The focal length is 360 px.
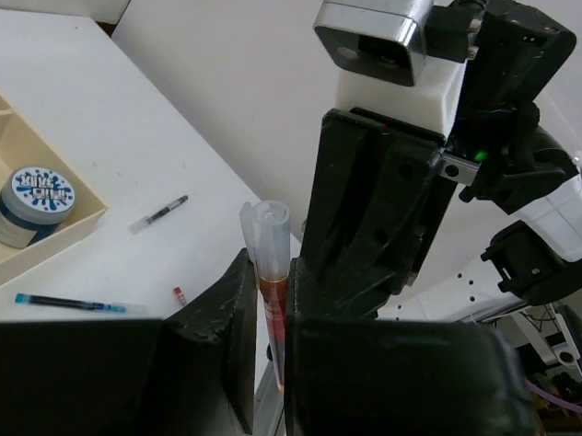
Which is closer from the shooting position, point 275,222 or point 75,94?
point 275,222

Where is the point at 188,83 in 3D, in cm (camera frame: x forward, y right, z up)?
(80.9, -23.0, 30.2)

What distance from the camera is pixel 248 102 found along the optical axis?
78.9 cm

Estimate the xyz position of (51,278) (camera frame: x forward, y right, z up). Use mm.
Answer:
(397, -268, -67)

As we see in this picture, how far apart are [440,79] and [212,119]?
0.736m

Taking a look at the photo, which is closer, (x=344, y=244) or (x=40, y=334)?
(x=40, y=334)

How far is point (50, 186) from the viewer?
378mm

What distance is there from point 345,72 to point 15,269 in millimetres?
380

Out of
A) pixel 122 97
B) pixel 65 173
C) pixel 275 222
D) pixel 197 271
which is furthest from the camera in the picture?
pixel 122 97

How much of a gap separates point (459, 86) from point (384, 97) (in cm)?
3.5

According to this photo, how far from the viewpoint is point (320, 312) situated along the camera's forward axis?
0.282 ft

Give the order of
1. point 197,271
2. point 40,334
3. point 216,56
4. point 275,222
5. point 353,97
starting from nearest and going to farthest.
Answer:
1. point 40,334
2. point 275,222
3. point 353,97
4. point 197,271
5. point 216,56

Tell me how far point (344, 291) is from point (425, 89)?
0.330 ft

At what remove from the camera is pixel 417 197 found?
0.162 metres

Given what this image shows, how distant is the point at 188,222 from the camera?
2.003 ft

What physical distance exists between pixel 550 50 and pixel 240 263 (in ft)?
0.676

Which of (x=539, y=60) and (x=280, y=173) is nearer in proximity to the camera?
(x=539, y=60)

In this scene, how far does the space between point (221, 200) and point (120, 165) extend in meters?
0.202

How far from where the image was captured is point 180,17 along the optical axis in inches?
29.54

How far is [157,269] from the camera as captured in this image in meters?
0.510

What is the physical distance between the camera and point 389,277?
0.204 m

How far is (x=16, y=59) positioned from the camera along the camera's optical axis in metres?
0.539

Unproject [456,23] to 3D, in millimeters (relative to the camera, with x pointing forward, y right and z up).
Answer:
(135, 62, 73)
